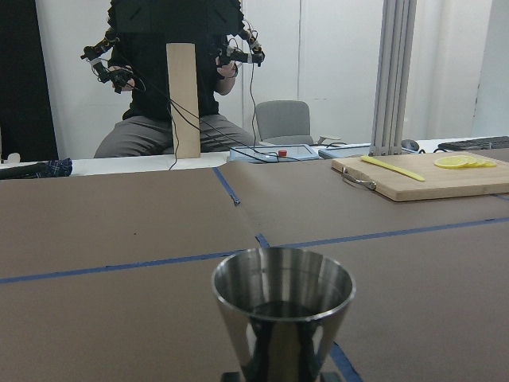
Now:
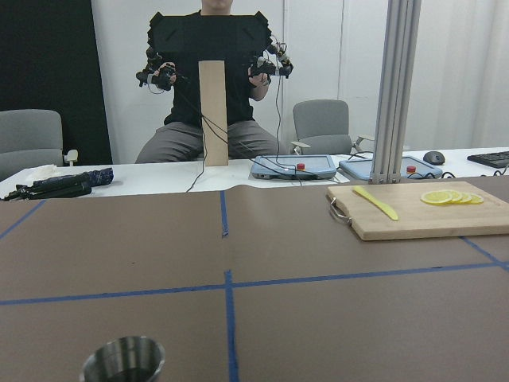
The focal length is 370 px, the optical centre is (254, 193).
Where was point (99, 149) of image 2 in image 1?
[44, 152]
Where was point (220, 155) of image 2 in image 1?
[192, 146]
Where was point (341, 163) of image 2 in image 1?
[321, 151]
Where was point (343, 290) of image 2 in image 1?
[403, 245]
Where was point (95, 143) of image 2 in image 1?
[40, 147]
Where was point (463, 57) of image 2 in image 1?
[413, 60]
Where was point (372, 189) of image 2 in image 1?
[380, 159]
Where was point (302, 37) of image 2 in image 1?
[261, 37]
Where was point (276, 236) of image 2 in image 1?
[297, 202]
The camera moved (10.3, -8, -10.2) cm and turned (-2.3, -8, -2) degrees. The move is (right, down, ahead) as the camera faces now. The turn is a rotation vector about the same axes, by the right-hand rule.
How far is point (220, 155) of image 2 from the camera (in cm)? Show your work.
Same point in image 1: (192, 146)
Lens distortion: small
Corrected for the turn = (192, 146) rotated by (2.3, 8, 2) degrees = (246, 130)
Shift in x = 246 - 220 = 26 px
Pixels from centre = 246 - 254 = -8 px
Depth = (focal length * move right - pixels from centre * move ahead) / shift = (370 * 10.3 - (-8) * (-10.2)) / 26 = (3811 - 81.6) / 26 = 3729.4 / 26 = 143.4 cm
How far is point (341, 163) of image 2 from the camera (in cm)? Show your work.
Same point in image 1: (321, 151)
Lens distortion: small
Corrected for the turn = (321, 151) rotated by (2.3, 8, 2) degrees = (378, 137)
Shift in x = 378 - 341 = 37 px
Pixels from centre = 378 - 254 = 124 px
Depth = (focal length * move right - pixels from centre * move ahead) / shift = (370 * 10.3 - 124 * (-10.2)) / 37 = (3811 - (-1264.8)) / 37 = 5075.8 / 37 = 137.2 cm
